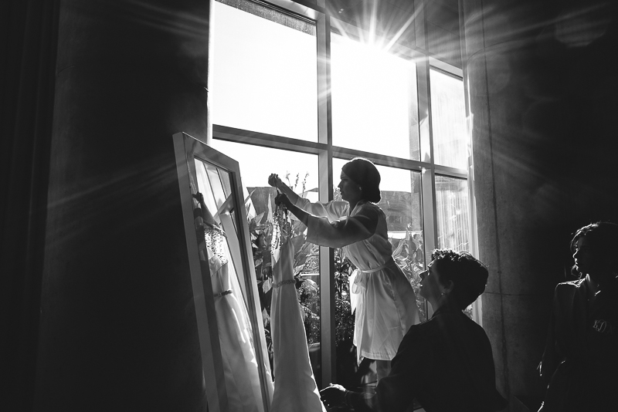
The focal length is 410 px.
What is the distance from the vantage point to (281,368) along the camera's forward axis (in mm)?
1854

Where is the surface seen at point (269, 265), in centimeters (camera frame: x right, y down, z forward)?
(-31, 46, 318)

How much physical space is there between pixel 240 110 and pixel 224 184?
1.24 metres

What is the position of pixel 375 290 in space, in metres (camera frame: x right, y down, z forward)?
(0.38, 0.49, 2.38)

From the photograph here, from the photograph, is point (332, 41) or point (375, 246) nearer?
point (375, 246)

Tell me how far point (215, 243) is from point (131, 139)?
1.82 feet

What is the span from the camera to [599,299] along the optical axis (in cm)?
203

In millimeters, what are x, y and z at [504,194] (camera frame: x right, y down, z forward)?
(1719, -105, 3619)

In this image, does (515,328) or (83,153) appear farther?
(515,328)

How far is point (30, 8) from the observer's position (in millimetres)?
1999

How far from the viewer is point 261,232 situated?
10.4 feet

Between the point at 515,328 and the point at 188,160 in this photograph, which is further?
the point at 515,328

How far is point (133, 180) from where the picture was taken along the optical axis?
5.58 ft

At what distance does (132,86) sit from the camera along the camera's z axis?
5.71 ft

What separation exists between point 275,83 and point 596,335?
2703 millimetres

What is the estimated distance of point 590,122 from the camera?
3471mm

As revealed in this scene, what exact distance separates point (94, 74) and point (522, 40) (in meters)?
3.39

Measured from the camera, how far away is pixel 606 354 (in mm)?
1917

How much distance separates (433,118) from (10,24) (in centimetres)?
403

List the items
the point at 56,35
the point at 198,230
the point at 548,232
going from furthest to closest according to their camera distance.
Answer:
the point at 548,232
the point at 56,35
the point at 198,230

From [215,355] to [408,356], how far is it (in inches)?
25.5

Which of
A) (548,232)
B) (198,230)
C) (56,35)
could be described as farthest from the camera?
(548,232)

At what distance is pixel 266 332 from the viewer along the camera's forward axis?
10.2ft
